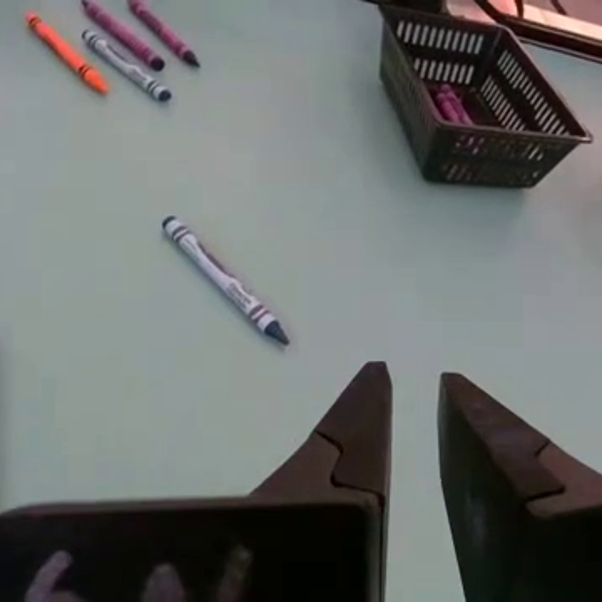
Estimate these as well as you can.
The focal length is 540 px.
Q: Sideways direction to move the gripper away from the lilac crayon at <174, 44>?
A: right
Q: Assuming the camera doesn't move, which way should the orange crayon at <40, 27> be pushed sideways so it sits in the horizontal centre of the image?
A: right
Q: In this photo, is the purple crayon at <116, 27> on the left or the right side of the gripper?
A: left
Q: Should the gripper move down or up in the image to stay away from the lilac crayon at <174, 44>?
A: down
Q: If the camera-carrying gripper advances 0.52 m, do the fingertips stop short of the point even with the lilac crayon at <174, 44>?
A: nope
